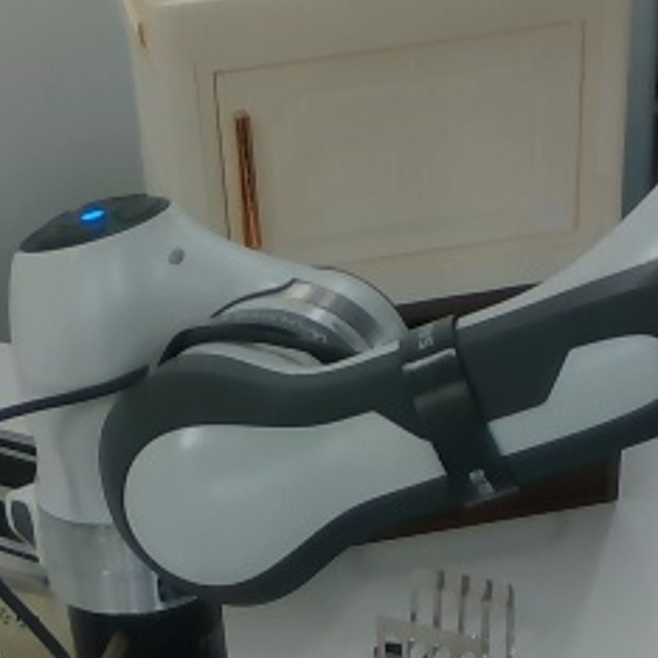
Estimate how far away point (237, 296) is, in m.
0.72
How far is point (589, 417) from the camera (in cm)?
59.8
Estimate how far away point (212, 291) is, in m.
0.72
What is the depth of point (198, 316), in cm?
72.7
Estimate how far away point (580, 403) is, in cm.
59.6
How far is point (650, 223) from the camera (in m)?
0.60
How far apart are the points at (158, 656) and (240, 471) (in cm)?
19.5
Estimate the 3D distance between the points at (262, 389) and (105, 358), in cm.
11.6
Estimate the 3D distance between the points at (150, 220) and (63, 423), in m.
0.10
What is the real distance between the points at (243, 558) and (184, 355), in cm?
8.9
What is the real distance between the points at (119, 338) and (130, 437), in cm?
8.8
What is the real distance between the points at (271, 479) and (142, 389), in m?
0.07
